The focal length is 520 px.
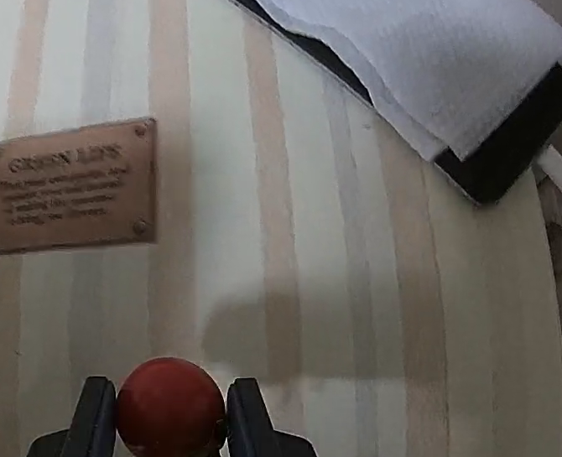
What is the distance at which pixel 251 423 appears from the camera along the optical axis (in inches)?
3.96

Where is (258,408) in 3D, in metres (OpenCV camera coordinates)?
(-0.004, 0.038, 0.106)

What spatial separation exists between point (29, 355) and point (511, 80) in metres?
0.197

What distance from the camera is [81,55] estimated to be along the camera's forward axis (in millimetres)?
199

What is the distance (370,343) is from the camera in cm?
16.2

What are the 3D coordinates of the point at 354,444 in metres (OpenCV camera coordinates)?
(0.025, 0.067, 0.153)

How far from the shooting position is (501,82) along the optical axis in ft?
0.549

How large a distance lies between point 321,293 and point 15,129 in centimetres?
13.8

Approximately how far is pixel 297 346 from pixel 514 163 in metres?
0.097

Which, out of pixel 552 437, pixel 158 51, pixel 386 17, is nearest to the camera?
pixel 552 437

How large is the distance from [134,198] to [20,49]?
0.098 metres

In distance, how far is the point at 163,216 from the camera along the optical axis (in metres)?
0.176

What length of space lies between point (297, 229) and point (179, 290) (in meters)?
0.044

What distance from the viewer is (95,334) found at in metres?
0.165

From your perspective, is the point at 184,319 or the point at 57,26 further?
the point at 57,26

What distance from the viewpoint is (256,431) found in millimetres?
98

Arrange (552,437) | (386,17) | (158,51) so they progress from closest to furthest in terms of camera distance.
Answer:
1. (552,437)
2. (386,17)
3. (158,51)

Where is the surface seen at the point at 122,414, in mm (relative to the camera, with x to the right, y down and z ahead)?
(-35, 43, 109)

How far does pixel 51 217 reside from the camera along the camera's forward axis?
0.178 metres

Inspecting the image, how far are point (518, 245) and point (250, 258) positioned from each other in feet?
0.311

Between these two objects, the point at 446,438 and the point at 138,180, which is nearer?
the point at 446,438

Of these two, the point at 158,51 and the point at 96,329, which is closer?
the point at 96,329

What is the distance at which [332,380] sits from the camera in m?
0.159
